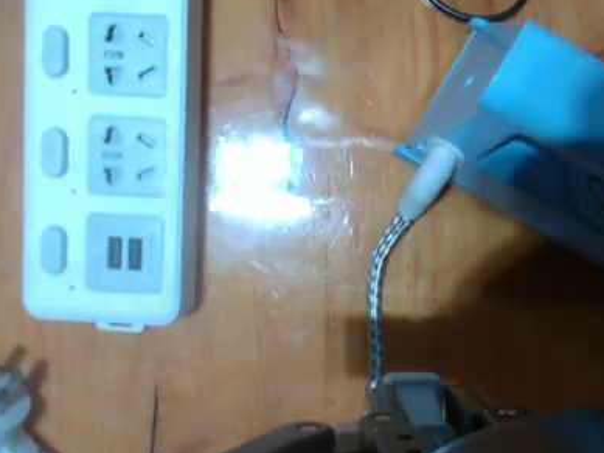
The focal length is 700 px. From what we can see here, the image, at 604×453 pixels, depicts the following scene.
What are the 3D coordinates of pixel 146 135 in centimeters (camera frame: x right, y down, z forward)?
(-6.6, -3.8, 29.7)

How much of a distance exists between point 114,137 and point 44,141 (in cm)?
2.9

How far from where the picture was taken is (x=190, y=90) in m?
0.30

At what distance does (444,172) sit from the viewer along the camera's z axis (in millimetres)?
274

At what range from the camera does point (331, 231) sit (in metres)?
0.33

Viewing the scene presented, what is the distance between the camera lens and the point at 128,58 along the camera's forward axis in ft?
0.97

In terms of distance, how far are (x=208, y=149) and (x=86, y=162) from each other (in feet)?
0.18

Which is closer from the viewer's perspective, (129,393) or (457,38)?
(457,38)

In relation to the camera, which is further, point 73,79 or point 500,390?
point 500,390

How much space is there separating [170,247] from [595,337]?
0.642 feet

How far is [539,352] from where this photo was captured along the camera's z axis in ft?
1.06

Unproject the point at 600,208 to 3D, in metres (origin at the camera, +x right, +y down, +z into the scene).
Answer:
(0.113, -0.007, 0.269)

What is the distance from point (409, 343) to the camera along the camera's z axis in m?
0.33

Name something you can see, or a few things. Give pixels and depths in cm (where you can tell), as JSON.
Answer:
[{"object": "socket", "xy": [112, 149], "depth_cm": 29.8}, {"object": "wooden table", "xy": [260, 351], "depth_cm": 33.3}, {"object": "power cord", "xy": [379, 295]}]

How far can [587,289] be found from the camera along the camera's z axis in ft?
1.05

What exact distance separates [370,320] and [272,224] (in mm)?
64

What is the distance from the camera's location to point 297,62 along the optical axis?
1.054 feet
